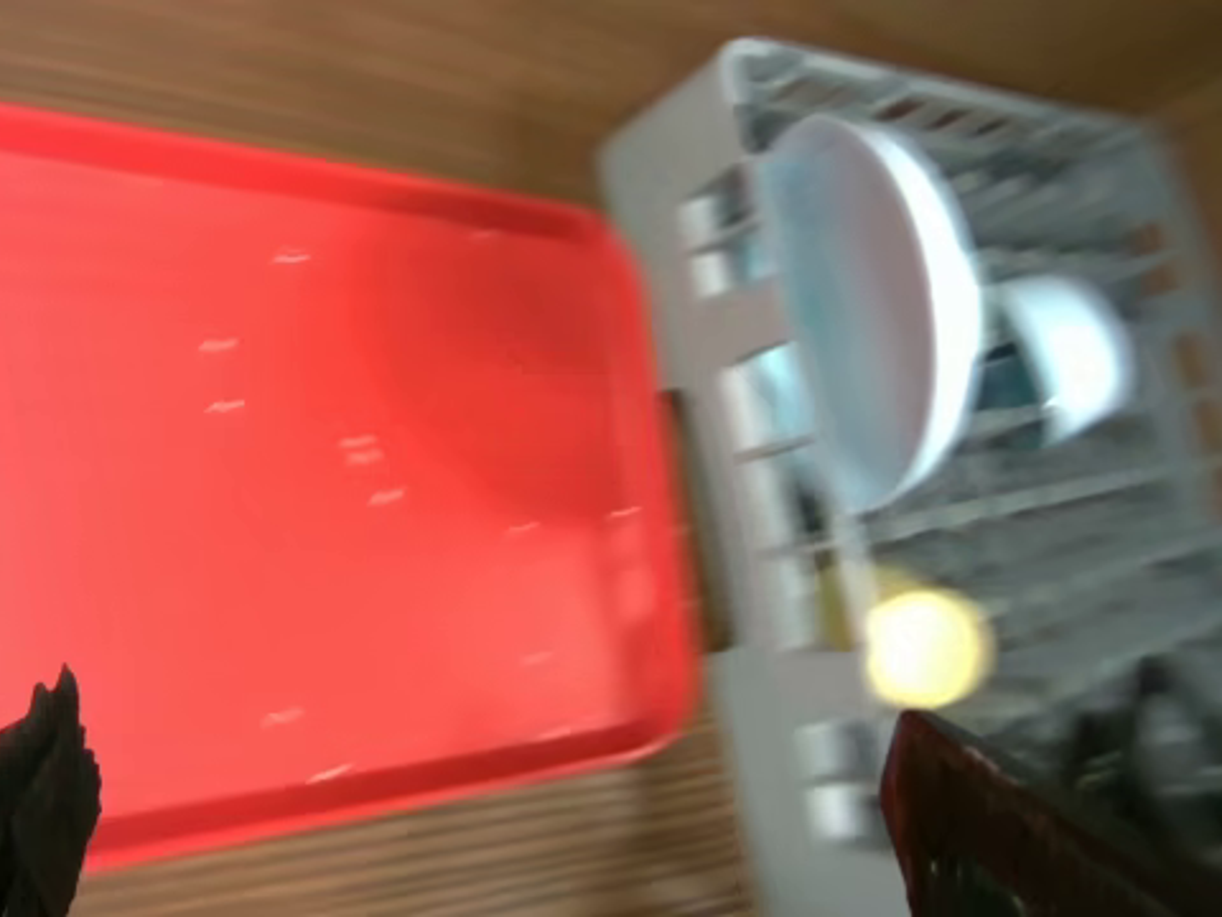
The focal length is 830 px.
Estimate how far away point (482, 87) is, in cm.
48.1
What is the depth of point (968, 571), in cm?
48.4
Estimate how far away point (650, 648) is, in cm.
44.3
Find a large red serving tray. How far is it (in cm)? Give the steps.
Position in the image: (202, 431)
Endpoints: (197, 848), (207, 140)
Span in the image = sqrt((207 - 197)^2 + (848 - 140)^2) = 708 px
Real span ≈ 30.2 cm
Depth = focal length * real span / span in the image = 830 * 30.2 / 708 = 35.4 cm
